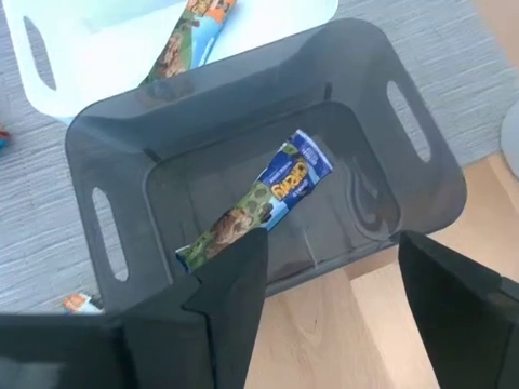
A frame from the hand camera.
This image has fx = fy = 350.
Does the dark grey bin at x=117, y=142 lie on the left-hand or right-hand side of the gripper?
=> left
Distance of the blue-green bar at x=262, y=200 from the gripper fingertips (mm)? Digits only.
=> 132
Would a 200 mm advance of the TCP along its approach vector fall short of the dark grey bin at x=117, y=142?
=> no
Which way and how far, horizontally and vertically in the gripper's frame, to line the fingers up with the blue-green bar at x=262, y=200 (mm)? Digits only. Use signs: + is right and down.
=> [-34, 30]
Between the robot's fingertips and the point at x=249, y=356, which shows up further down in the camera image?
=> the point at x=249, y=356
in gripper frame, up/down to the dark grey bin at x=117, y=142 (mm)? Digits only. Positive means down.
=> -10
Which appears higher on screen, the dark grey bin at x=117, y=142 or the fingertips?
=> the dark grey bin at x=117, y=142
